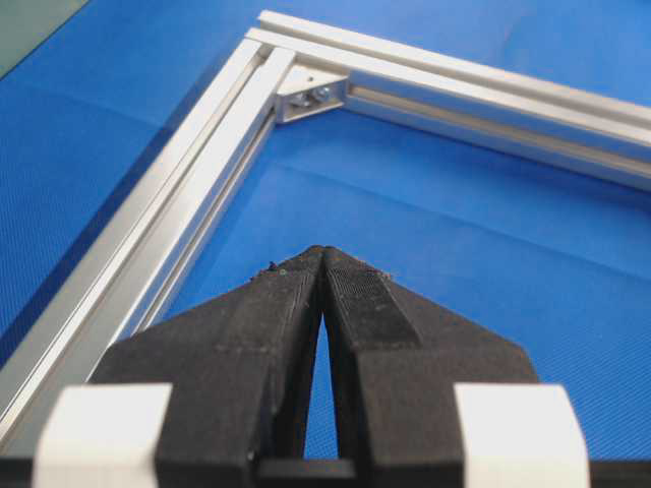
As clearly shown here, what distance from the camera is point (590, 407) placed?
9.77 inches

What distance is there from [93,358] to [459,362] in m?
0.18

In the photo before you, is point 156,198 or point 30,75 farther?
point 30,75

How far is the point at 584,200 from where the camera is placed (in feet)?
1.05

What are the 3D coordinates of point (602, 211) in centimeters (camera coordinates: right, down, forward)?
(14.1, -1.4, 31.6)

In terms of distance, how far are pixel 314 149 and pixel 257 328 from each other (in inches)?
9.89

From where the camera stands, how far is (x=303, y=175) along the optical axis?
319 millimetres

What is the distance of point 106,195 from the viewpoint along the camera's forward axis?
30.5 centimetres

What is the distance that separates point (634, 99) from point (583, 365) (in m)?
0.20

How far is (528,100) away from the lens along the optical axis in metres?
0.31

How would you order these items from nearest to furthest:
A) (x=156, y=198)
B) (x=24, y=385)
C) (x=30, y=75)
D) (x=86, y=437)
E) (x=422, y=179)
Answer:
(x=86, y=437) → (x=24, y=385) → (x=156, y=198) → (x=422, y=179) → (x=30, y=75)

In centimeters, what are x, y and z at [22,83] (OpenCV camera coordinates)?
(-15.9, -8.6, 35.3)

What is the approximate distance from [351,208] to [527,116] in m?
0.10

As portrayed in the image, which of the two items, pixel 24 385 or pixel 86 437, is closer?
pixel 86 437

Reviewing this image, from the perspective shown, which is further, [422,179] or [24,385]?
[422,179]

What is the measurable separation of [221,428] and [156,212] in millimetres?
214

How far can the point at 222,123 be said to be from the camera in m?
0.31

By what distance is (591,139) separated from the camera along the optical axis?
1.017ft

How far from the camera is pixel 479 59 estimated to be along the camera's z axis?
39.5 cm

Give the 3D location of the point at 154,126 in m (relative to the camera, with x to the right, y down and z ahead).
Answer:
(-0.083, -0.059, 0.338)

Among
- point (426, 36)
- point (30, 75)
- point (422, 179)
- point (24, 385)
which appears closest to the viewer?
point (24, 385)

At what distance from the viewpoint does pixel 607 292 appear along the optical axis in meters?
0.28

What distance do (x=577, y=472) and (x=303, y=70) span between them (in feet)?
1.00
